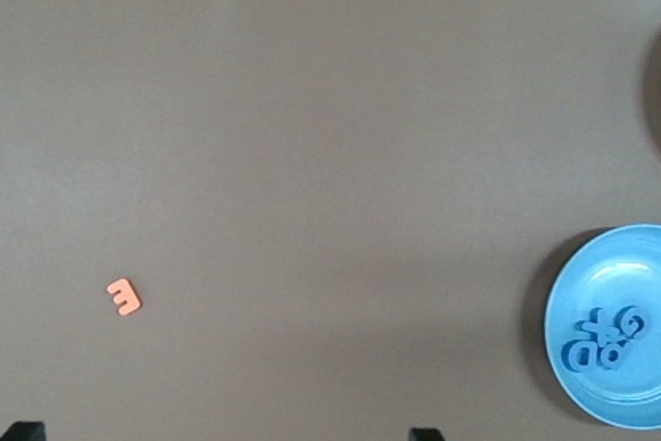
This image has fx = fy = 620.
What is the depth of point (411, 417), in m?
0.603
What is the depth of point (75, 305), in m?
0.585
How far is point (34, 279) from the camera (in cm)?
58.3
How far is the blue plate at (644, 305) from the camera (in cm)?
60.8
